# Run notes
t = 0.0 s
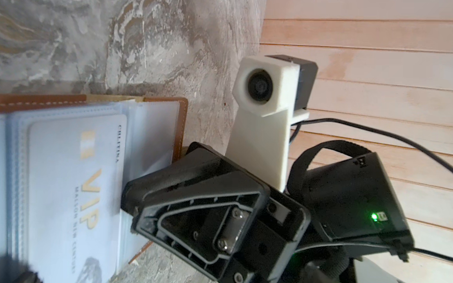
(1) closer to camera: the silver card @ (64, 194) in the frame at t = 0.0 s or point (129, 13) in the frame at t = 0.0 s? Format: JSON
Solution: {"result": "silver card @ (64, 194) in the frame at t = 0.0 s"}
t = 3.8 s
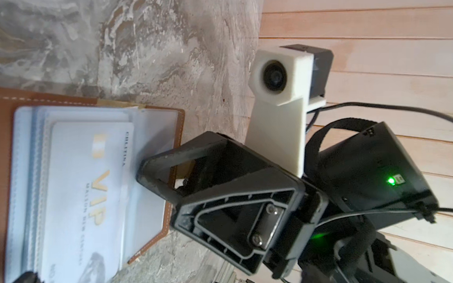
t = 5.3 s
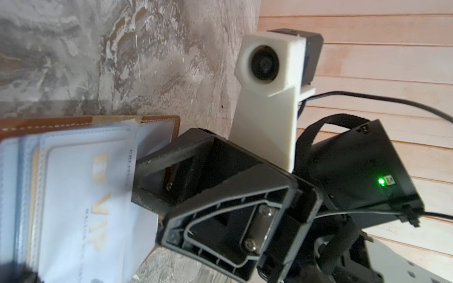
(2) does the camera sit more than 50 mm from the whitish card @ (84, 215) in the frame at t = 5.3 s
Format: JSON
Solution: {"result": true}
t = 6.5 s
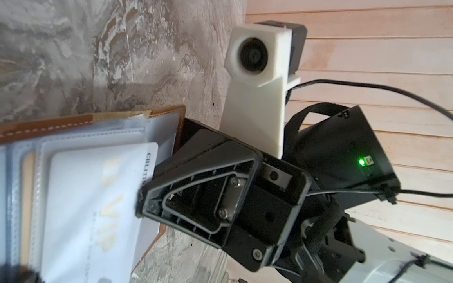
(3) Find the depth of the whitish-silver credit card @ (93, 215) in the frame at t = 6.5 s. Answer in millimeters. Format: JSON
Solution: {"result_mm": 108}
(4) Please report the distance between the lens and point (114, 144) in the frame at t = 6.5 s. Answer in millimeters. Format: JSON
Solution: {"result_mm": 115}
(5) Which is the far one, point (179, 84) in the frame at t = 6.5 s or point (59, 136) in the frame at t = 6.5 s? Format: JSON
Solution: {"result": "point (179, 84) in the frame at t = 6.5 s"}
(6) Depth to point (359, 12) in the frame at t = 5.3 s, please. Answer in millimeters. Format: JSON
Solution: {"result_mm": 634}
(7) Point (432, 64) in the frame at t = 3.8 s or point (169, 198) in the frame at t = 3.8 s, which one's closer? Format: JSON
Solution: {"result": "point (169, 198) in the frame at t = 3.8 s"}
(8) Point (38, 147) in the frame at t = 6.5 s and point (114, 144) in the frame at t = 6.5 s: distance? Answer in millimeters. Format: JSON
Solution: {"result_mm": 38}
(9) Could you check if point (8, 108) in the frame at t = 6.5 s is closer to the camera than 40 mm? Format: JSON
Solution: {"result": false}
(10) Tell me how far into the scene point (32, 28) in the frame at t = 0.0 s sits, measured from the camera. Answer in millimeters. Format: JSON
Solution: {"result_mm": 80}
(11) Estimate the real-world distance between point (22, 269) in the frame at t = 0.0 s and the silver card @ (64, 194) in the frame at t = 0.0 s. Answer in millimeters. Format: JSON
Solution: {"result_mm": 28}
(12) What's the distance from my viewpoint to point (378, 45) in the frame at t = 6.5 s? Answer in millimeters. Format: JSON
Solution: {"result_mm": 647}
